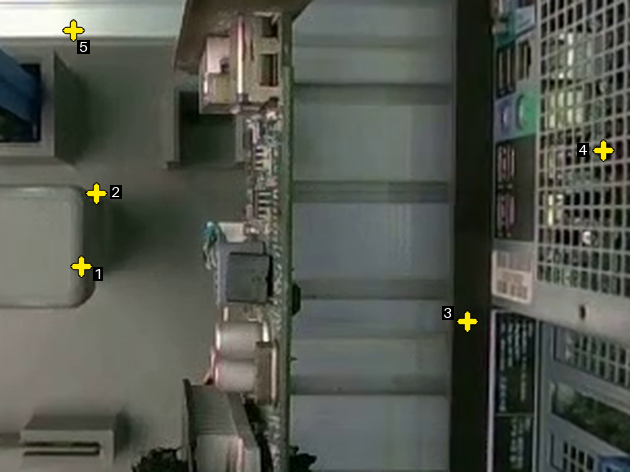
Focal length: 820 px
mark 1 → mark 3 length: 19 centimeters
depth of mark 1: 19 centimeters
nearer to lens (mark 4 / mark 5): mark 4
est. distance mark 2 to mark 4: 18 centimeters
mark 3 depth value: 33 centimeters
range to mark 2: 32 centimeters
